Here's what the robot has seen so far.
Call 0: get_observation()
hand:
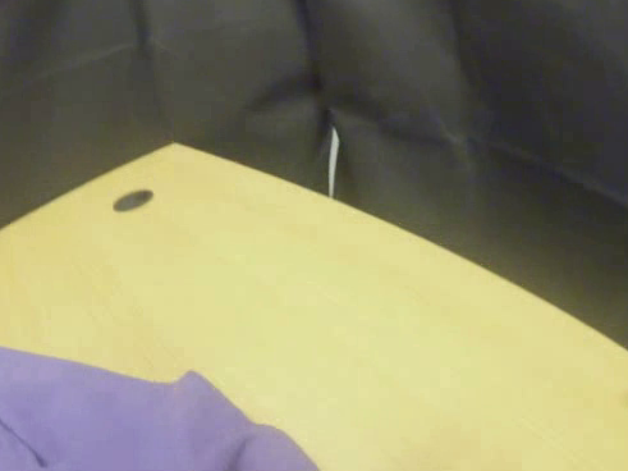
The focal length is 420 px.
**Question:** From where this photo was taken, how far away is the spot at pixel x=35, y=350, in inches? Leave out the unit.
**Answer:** 10.9

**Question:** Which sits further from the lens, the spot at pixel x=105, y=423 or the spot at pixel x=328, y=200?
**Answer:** spot at pixel x=328, y=200

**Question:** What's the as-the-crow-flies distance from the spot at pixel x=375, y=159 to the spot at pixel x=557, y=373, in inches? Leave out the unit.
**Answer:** 20.7

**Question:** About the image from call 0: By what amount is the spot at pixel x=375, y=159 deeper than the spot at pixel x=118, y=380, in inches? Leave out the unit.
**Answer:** 18.2

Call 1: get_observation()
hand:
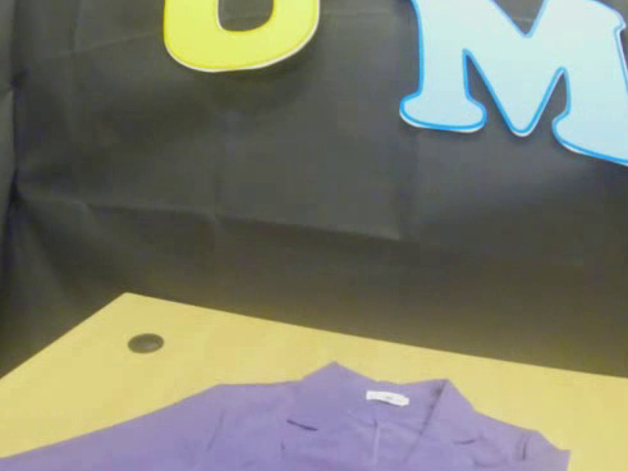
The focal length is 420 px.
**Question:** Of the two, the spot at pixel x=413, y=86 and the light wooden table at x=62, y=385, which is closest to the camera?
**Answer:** light wooden table at x=62, y=385

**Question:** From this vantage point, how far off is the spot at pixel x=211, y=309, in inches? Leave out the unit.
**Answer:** 27.0

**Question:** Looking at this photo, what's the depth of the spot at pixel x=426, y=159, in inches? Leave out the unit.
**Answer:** 21.9

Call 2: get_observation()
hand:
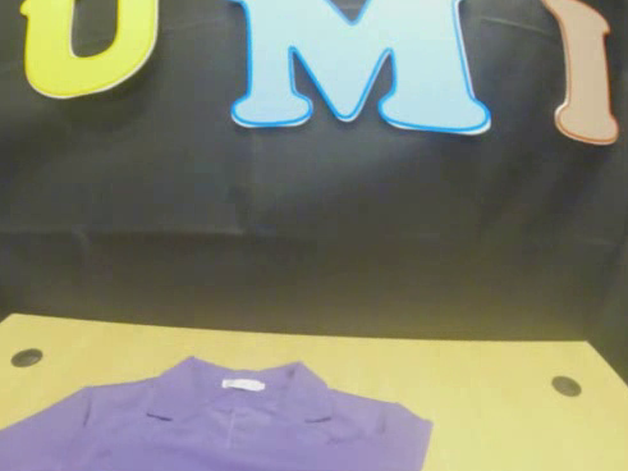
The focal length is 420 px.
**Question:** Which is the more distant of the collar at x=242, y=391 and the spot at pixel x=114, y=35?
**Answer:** spot at pixel x=114, y=35

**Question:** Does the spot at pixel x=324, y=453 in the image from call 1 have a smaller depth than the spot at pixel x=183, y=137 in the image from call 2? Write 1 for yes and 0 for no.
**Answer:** 1

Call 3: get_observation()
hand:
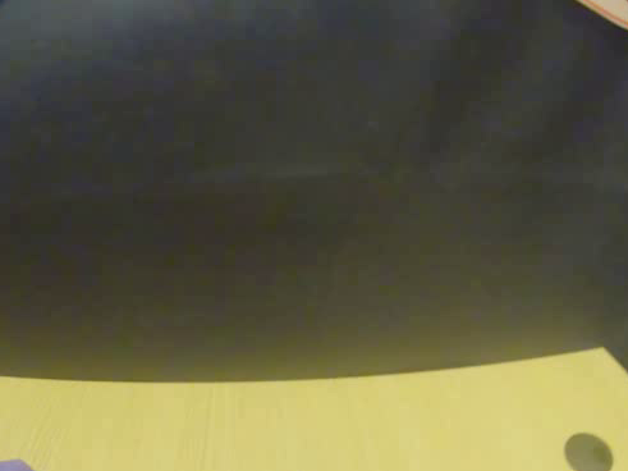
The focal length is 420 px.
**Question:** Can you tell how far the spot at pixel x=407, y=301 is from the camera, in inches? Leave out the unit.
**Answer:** 12.3

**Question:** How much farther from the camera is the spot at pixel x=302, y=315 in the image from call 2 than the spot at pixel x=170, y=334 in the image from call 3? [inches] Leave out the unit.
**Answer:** 13.9

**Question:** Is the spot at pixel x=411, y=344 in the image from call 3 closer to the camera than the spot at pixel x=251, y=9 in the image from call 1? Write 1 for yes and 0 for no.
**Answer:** 1

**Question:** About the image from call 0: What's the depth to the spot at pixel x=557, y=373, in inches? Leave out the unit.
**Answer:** 9.5

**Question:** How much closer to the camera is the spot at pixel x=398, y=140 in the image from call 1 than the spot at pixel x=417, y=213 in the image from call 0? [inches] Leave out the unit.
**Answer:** 5.3

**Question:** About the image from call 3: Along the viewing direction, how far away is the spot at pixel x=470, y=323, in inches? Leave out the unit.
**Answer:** 13.2

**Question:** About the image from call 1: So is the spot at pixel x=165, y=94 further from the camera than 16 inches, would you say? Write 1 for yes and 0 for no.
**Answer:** 1

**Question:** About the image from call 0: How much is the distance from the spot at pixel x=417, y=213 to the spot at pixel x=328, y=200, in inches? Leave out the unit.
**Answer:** 11.6

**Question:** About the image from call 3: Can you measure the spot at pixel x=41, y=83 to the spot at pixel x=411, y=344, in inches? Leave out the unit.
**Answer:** 14.0

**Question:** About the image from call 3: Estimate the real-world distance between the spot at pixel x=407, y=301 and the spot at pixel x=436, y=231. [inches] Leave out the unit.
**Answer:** 2.6

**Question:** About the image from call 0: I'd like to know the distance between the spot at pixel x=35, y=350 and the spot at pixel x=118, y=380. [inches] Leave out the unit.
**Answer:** 4.4

